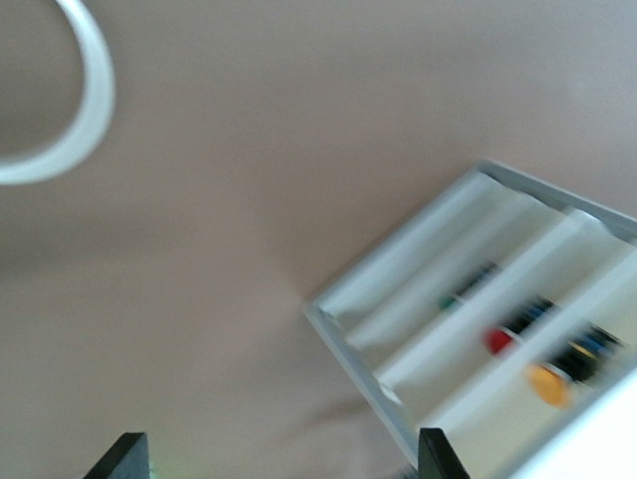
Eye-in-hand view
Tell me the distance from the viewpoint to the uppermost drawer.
16 inches

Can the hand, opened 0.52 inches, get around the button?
No

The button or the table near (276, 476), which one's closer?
The button

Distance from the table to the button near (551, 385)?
18 inches

